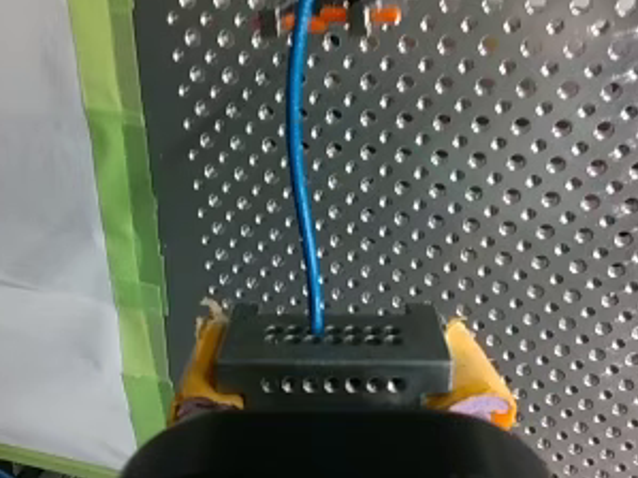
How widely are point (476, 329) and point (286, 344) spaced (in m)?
0.312

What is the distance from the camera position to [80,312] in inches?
19.55

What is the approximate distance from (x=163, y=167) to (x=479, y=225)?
198mm

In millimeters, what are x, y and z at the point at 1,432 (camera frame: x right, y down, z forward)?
(-300, 182, 606)

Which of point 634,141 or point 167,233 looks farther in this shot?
point 167,233

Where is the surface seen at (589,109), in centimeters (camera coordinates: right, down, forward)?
(13.6, -6.5, 32.5)

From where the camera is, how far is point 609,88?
31.8 centimetres

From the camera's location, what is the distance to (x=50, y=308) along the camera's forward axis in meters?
0.506

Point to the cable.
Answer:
(297, 176)

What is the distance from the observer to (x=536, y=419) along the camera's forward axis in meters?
0.422

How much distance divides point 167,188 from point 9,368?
26.8cm

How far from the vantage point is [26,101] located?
42.0cm

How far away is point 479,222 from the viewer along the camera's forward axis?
369 mm

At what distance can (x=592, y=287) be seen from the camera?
0.368 meters

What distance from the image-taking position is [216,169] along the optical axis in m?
0.397

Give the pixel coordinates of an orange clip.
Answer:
(327, 18)

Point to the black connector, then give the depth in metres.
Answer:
(333,340), 0.112 metres

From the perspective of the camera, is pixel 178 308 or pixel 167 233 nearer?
pixel 167 233

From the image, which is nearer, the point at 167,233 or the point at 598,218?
the point at 598,218

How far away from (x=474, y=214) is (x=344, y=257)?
0.280ft
